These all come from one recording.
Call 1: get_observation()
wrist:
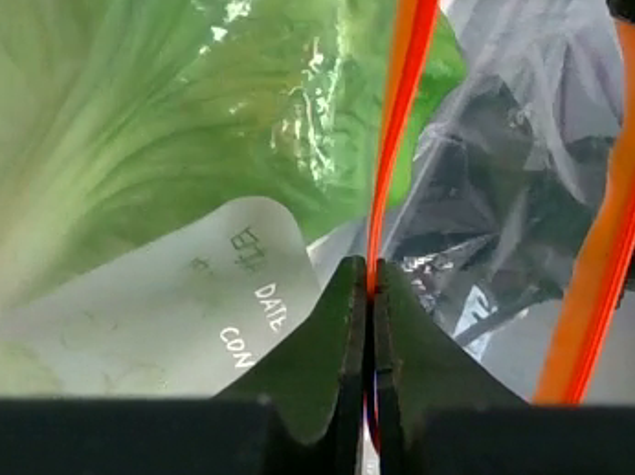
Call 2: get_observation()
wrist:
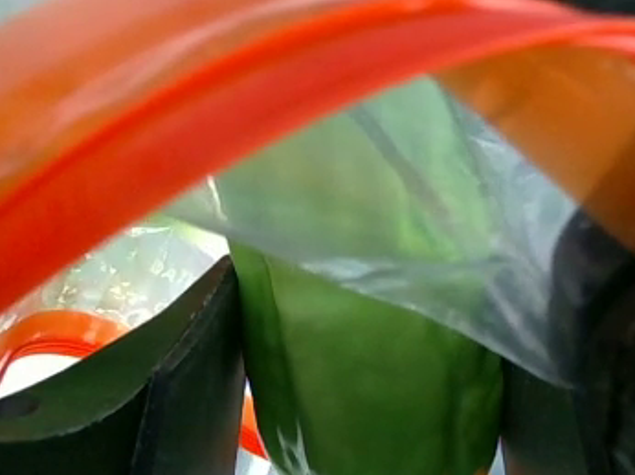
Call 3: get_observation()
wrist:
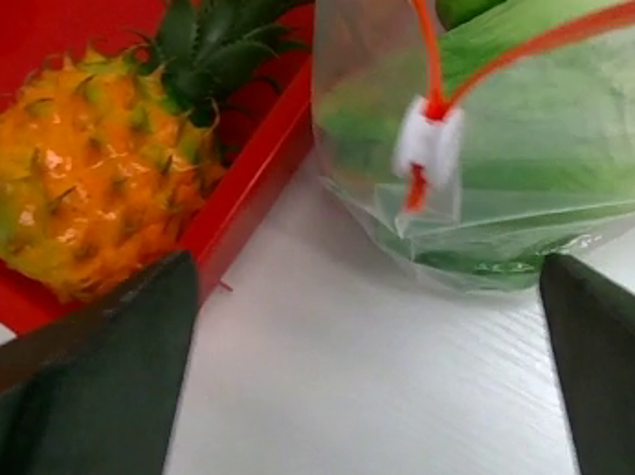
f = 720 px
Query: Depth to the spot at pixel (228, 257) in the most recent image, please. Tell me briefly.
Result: Around 33.6 cm.
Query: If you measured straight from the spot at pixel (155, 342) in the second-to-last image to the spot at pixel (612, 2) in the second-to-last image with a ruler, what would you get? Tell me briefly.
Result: It's about 27.4 cm.
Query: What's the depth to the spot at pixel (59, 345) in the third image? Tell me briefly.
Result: About 9.9 cm from the camera.
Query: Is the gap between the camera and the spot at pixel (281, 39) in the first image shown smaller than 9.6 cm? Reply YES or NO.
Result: NO
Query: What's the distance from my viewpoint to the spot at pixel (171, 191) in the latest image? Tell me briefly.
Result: Close to 29.9 cm.
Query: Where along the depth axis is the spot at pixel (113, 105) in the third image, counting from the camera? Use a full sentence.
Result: The spot at pixel (113, 105) in the third image sits about 29.2 cm away.
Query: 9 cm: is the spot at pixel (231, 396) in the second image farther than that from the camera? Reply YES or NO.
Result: YES
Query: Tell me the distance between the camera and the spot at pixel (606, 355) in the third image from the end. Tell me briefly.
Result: It's about 63.1 cm away.
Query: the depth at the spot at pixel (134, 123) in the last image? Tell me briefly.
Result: Depth: 29.2 cm.
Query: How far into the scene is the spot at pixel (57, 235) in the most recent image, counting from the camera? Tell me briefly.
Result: 28.6 cm or so.
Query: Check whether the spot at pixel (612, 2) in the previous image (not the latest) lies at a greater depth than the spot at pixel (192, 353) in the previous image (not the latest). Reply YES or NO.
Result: YES
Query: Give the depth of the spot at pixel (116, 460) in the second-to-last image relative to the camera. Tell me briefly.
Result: Looks like 6.6 cm.
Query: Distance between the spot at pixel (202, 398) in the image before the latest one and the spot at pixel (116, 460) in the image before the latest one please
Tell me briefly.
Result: About 2.9 cm apart.
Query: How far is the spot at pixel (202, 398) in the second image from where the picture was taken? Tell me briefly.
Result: It's roughly 9.5 cm from the lens.
